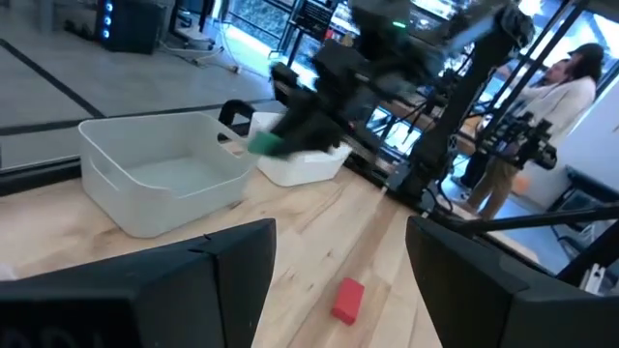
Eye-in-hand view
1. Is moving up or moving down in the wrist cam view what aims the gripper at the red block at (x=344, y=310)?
down
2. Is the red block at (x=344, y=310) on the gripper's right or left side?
right
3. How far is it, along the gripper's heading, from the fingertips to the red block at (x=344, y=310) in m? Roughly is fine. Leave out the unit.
0.20
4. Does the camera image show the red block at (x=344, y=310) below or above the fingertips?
below
